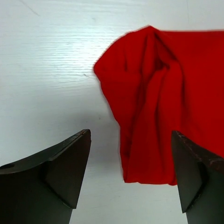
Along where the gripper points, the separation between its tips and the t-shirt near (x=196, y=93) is 82 millimetres.
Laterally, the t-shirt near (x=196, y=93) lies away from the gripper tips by 79 millimetres to the right.
